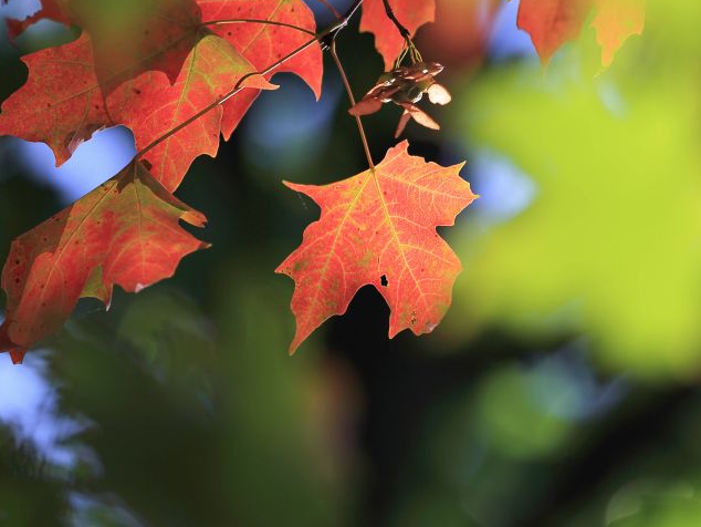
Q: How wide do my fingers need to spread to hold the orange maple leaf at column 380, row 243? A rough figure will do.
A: 0.08 m
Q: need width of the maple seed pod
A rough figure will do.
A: 0.02 m
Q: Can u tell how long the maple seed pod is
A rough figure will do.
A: 0.03 m
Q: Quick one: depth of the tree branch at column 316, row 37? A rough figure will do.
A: 0.50 m
